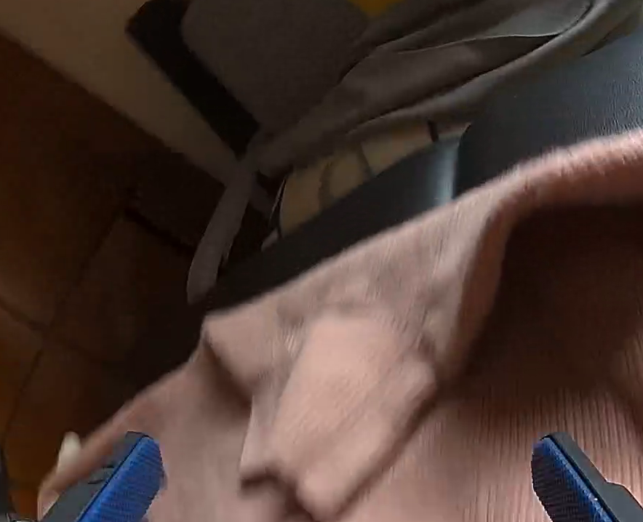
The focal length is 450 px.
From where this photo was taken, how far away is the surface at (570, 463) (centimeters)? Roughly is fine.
8 cm

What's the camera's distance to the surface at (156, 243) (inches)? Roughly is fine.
49 in

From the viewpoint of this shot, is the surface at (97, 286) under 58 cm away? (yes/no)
no

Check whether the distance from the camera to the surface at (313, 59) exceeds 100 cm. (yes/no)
no

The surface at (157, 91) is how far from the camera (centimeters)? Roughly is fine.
125 cm

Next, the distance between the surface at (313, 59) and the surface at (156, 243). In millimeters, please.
705 mm

